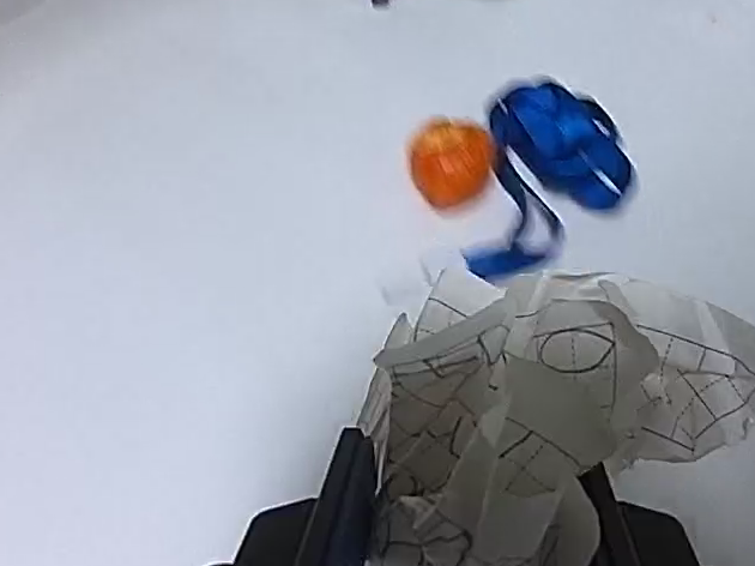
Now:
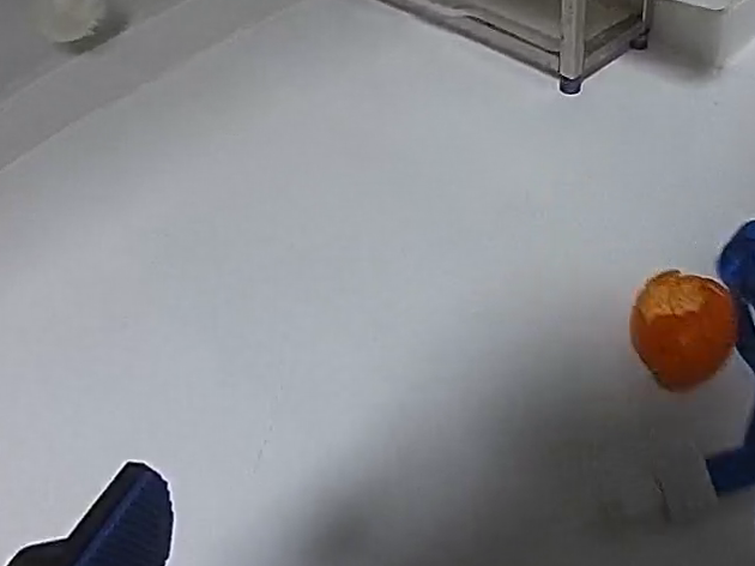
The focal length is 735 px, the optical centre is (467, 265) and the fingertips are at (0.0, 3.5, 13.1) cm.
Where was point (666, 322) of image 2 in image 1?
[435, 156]
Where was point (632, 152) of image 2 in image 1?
[429, 50]
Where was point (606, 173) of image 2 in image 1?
[404, 62]
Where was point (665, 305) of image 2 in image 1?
[434, 143]
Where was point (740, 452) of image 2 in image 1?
[495, 254]
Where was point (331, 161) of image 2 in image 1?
[175, 61]
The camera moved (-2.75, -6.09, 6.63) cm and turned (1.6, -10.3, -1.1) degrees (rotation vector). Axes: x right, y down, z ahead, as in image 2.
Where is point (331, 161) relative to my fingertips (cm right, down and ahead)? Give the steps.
Match in image 1: (175, 61)
Lens distortion: too large to triangulate
Depth by eye: about 36.9 cm
Right of the camera: about -7.0 cm
Down from the camera: about -5.3 cm
From the fingertips = (right, down, depth) - fingertips = (-7.0, -5.3, 36.9) - (0.0, 3.5, 13.1) = (-7.0, -8.8, 23.8) cm
Is that point where the fingertips would close? no
